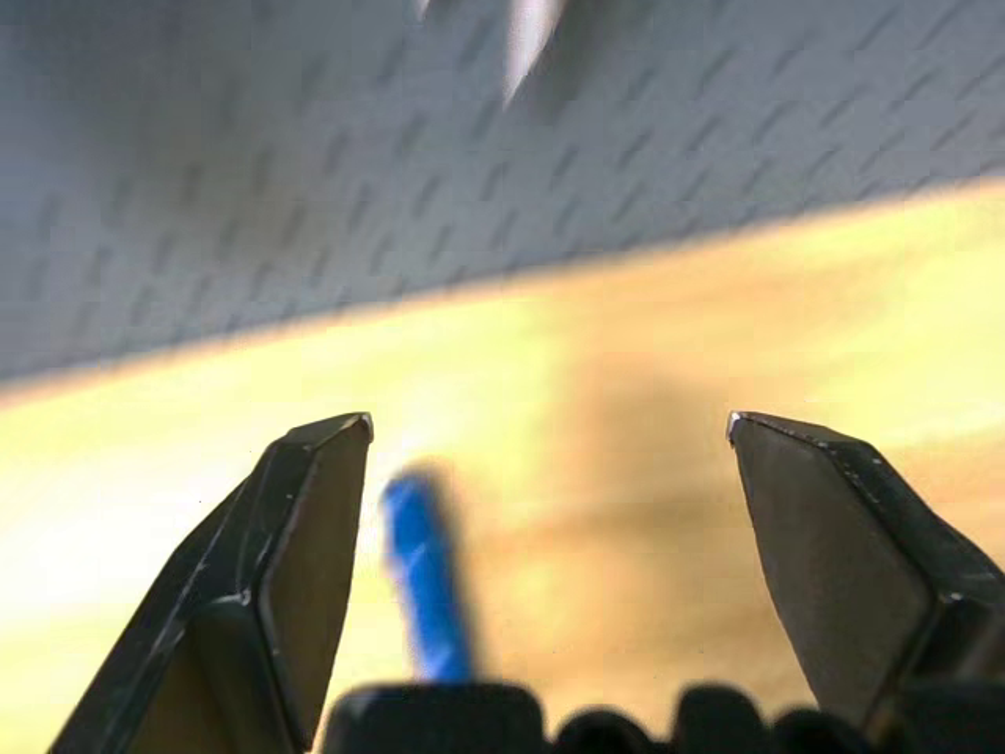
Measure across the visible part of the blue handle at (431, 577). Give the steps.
Physical size ≈ 1.9 cm
Edges: (398, 584), (455, 573)
Apparent size = √((455 − 398)² + (584 − 573)²) = 58 px
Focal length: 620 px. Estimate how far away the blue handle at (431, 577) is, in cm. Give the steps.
Depth = focal length × physical size ÷ apparent size = 620 × 1.9 ÷ 58 = 20.3 cm
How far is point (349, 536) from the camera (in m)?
0.091
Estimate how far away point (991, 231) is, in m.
0.238
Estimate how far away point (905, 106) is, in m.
0.208
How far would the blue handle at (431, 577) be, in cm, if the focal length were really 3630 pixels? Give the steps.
Depth = focal length × physical size ÷ apparent size = 3630 × 1.9 ÷ 58 = 118.9 cm
